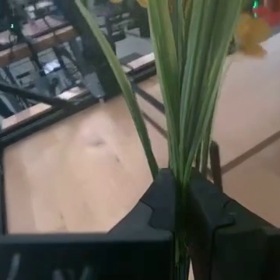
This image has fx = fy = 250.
How far into the scene is the green stems at (184, 85), counting from the camera? Tell me briefly.
Answer:
Looks like 103 millimetres.
Of the spot at pixel (229, 139) and the spot at pixel (89, 249), which has the smaller depth? Answer in a sentence.
Answer:
Pretty sure it's the spot at pixel (89, 249).
Looking at this photo, is the spot at pixel (46, 191) farther from the camera than the spot at pixel (184, 156)?
Answer:
Yes
whats closer to the camera the spot at pixel (49, 126) or the spot at pixel (194, 40)
Tell me briefly.
Answer:
The spot at pixel (194, 40).
